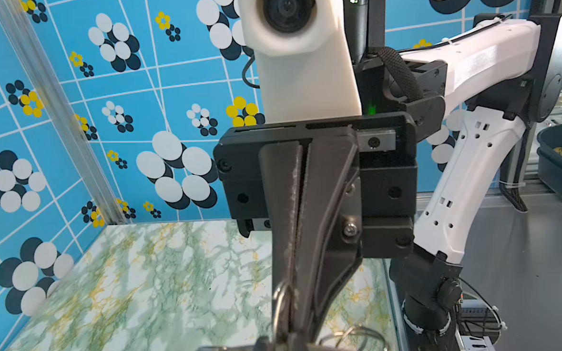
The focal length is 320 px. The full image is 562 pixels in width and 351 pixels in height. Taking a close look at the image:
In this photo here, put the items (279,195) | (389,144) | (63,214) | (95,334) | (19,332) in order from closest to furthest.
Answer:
(279,195) → (389,144) → (95,334) → (19,332) → (63,214)

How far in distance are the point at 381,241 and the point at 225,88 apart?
2.017 feet

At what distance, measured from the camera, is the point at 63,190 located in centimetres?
76.5

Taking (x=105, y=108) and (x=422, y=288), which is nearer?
(x=422, y=288)

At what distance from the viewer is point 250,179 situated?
16.7cm

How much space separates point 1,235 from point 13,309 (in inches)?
5.56

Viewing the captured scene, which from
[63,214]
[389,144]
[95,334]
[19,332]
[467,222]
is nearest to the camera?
[389,144]

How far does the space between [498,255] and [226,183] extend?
63.8 centimetres

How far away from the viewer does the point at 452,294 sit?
442 millimetres

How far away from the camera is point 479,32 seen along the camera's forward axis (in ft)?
1.161

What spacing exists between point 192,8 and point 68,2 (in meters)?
0.262

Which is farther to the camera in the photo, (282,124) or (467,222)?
(467,222)

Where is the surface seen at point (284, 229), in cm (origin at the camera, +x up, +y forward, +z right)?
(-1.9, 12.2, 0.1)

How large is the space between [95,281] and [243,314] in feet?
1.196

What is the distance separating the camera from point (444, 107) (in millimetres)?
264

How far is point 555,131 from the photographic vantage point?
724 mm

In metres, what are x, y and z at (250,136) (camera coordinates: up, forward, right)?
(0.019, 0.166, -0.016)

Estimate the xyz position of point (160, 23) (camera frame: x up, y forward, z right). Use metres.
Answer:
(0.297, 0.655, -0.252)

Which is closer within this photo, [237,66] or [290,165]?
[290,165]

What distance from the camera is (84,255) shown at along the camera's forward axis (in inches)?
30.55

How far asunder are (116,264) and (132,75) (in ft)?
1.349

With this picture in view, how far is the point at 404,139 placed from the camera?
158 millimetres

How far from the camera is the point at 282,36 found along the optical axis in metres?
0.127
